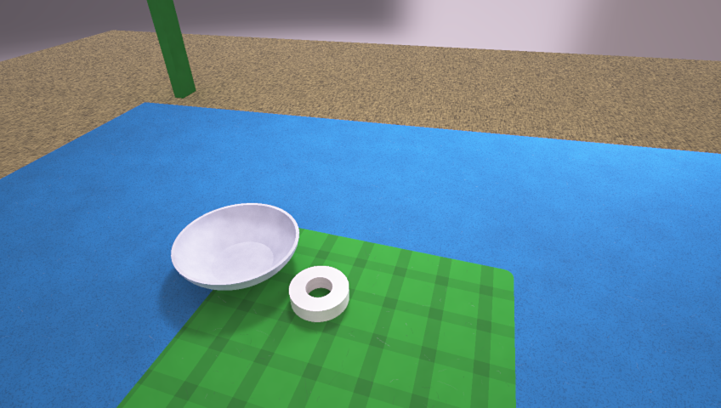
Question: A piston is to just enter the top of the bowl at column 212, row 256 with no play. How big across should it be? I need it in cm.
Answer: 14.6

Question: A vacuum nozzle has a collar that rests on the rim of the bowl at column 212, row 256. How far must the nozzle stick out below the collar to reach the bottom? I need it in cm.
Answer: 3.9

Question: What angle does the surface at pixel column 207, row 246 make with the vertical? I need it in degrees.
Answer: 50

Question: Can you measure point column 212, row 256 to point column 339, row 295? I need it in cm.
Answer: 18.9

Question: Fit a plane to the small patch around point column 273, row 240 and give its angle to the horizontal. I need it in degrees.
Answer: 38

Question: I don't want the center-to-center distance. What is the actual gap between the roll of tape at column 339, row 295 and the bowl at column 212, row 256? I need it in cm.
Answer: 1.8

